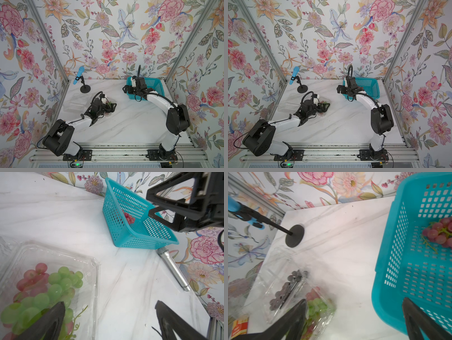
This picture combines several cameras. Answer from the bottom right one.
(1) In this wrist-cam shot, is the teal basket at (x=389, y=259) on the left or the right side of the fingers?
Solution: Right
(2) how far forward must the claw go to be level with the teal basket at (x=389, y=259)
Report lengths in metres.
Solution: 0.089 m
